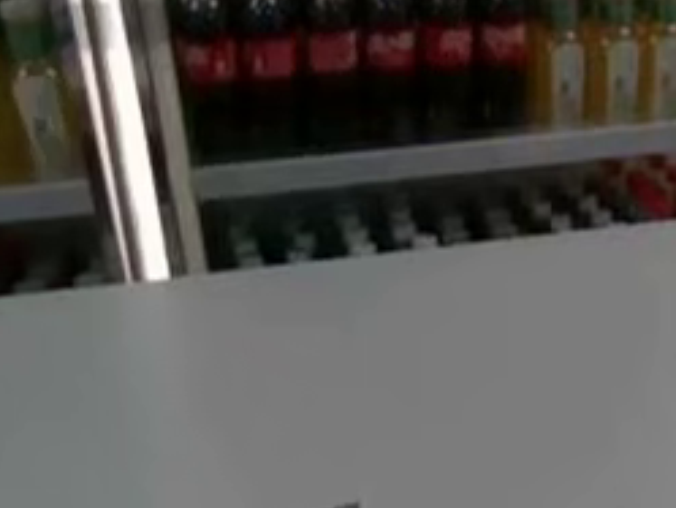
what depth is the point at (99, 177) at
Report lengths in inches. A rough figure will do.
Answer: 40 inches
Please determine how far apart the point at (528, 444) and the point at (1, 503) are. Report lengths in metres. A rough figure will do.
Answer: 0.22 metres
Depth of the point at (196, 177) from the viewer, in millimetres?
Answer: 1109 millimetres
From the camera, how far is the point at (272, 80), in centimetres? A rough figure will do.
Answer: 111 centimetres
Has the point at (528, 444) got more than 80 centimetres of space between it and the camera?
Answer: no
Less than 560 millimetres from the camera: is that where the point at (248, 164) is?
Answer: no
